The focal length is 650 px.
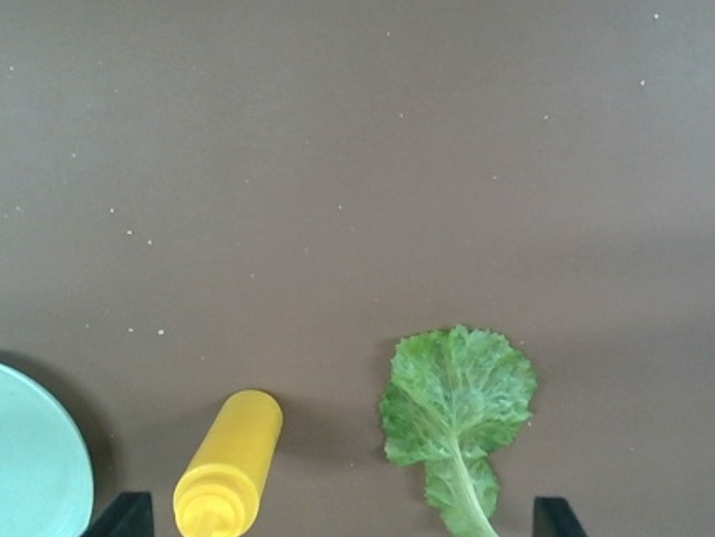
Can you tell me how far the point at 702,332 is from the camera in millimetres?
475

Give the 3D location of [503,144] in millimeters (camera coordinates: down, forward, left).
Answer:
(-88, 459, -105)

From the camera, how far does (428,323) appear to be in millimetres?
483

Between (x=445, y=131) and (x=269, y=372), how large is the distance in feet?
0.725

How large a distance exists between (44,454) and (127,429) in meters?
0.066

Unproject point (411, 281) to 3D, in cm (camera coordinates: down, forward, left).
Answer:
(1.0, 47.9, -4.1)

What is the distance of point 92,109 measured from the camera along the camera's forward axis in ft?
1.535

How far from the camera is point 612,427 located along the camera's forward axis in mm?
490

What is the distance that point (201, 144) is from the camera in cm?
46.8

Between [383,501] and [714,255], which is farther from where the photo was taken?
[383,501]

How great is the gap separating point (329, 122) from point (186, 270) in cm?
15.1

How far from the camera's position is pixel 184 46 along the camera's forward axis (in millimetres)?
458

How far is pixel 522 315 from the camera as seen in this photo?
479mm

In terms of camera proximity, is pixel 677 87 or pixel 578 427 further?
pixel 578 427

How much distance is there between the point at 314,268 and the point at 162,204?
11.9cm

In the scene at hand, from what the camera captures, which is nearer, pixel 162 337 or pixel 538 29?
pixel 538 29

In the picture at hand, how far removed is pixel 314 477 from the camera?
0.507 m

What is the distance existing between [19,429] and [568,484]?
0.427 metres

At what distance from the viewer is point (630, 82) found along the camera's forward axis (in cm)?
44.9

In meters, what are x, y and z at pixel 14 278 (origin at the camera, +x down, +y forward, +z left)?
(0.008, 0.490, 0.254)

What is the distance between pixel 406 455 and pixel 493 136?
0.806 ft
